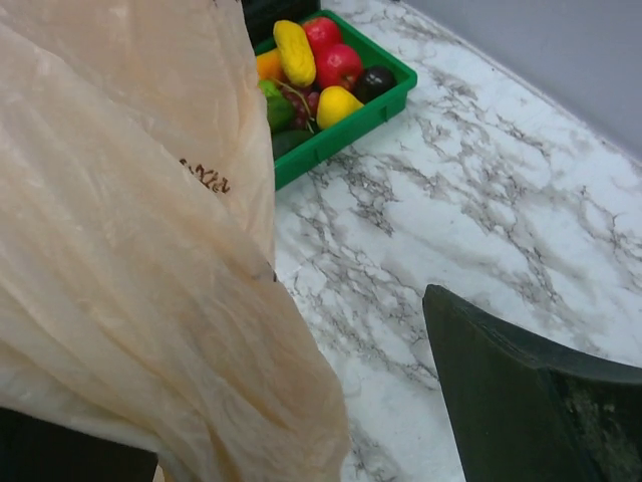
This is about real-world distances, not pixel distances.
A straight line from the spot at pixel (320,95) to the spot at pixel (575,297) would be 0.42 metres long.
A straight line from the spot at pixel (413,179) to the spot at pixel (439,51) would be 0.28 metres long.
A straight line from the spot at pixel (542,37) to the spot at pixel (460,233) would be 0.32 metres long.
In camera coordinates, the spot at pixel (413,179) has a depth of 0.56 metres.
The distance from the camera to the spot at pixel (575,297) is 0.45 metres.
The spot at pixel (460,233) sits 0.51 metres from the camera.
